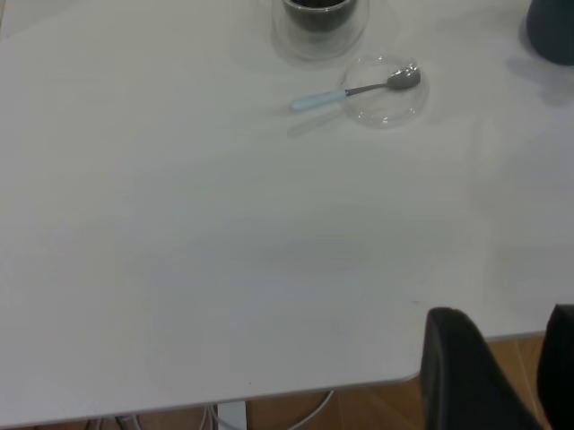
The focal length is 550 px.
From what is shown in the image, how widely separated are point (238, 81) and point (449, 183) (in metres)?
0.244

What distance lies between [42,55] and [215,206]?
0.286 meters

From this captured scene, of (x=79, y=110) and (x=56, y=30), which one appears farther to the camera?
(x=56, y=30)

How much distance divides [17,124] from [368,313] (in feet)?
1.354

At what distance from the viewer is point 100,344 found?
0.472 meters

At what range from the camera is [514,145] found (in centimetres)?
52.0

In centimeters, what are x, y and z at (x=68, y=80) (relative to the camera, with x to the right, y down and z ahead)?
(-24.3, -15.3, 60.1)

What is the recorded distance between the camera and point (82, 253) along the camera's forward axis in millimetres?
510

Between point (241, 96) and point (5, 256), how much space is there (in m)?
0.275

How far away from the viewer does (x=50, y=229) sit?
0.524 metres

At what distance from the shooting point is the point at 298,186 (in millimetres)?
522

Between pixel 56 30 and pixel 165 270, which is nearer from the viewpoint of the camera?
pixel 165 270

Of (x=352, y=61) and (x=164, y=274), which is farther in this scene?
(x=352, y=61)

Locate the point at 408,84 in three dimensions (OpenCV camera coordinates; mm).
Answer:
(116, -138, 557)

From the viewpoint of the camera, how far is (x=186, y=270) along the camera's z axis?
494 millimetres

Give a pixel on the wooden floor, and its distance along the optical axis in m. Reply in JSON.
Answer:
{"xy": [359, 412], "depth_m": 1.246}

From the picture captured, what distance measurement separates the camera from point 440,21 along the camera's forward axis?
1.940 ft

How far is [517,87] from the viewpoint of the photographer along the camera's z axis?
547 millimetres
